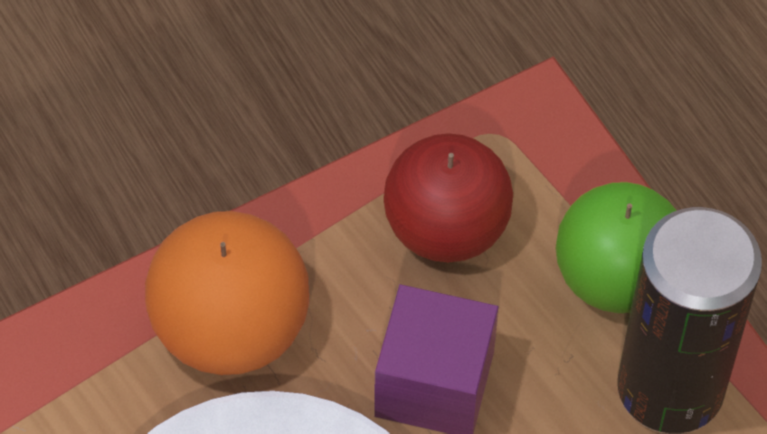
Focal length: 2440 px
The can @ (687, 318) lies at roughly 108 cm from the camera.
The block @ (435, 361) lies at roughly 115 cm from the camera.
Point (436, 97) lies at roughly 210 cm from the camera.
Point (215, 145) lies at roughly 208 cm from the camera.
